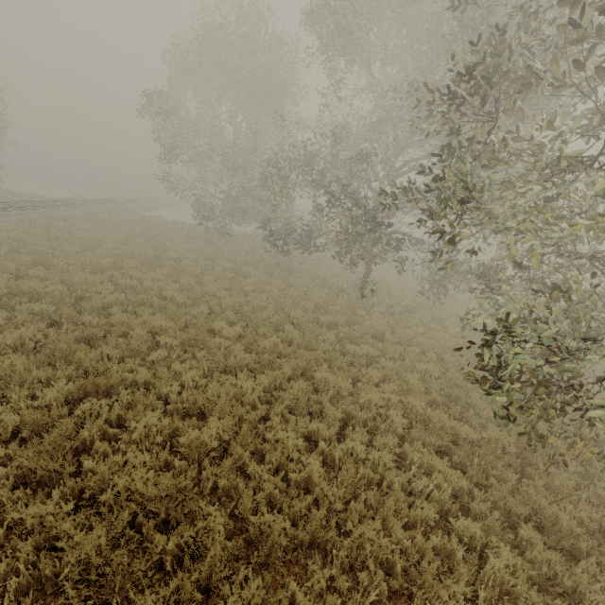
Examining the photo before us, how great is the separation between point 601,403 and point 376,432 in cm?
365

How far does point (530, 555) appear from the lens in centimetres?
446

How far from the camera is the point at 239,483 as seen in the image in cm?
457

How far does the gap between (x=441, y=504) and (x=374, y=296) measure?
12688mm

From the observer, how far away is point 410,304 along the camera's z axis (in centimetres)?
1673

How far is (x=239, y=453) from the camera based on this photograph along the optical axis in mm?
5152

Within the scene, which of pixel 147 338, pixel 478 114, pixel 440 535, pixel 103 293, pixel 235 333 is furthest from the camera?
pixel 103 293

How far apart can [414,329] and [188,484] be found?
10.9 meters

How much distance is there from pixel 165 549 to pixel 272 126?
30.2m

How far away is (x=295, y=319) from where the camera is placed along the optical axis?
1162 cm

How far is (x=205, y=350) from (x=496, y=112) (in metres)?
8.08

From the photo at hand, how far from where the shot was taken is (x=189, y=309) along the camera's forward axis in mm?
10461

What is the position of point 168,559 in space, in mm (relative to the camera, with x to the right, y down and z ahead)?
(-1574, 3021, 3561)

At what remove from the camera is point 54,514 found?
3.75m

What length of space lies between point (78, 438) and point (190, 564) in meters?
2.52

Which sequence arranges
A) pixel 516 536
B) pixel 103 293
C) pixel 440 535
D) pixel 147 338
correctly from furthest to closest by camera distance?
1. pixel 103 293
2. pixel 147 338
3. pixel 516 536
4. pixel 440 535

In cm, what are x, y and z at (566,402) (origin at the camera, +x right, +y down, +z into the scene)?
(385, 145, 440)

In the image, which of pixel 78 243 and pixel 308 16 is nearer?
pixel 308 16

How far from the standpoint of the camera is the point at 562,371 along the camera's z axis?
438 cm

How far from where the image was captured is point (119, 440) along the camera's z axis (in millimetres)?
4887

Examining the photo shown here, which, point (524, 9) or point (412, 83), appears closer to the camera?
point (524, 9)

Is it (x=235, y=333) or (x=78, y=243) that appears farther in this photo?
(x=78, y=243)
